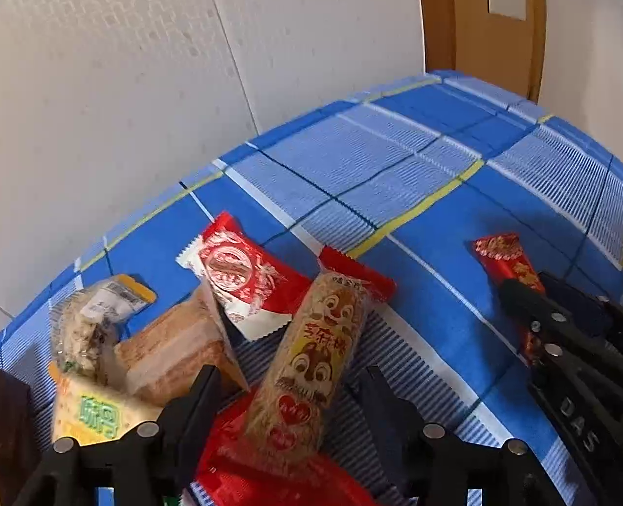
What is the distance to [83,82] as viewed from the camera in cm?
18.4

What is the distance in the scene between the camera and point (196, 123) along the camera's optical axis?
11.52 inches

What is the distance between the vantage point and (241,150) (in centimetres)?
28.5

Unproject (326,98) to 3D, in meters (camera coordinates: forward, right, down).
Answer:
(0.382, 0.025, -0.218)

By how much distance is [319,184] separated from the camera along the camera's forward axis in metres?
0.231

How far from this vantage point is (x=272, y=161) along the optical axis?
263 millimetres

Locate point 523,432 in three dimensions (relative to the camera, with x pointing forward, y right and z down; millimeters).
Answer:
(99, 107, 81)

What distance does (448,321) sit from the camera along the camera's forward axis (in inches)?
5.70

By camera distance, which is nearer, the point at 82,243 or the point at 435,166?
the point at 435,166

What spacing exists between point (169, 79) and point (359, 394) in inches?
12.45

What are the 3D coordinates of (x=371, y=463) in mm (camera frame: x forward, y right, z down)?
(107, 28, 91)

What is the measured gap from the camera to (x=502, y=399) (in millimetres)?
113

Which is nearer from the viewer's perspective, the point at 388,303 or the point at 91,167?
the point at 388,303

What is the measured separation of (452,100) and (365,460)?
0.389 meters

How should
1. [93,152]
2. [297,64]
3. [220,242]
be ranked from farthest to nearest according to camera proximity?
1. [297,64]
2. [93,152]
3. [220,242]

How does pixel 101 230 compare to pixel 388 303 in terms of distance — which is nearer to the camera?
pixel 388 303

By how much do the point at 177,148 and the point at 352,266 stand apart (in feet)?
0.818

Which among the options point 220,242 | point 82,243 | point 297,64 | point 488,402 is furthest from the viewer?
point 297,64

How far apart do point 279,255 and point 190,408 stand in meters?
0.124

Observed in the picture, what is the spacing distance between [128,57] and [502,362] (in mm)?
370

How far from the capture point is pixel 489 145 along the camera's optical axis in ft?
0.810

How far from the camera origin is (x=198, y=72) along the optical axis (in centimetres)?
25.8

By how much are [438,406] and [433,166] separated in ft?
0.609
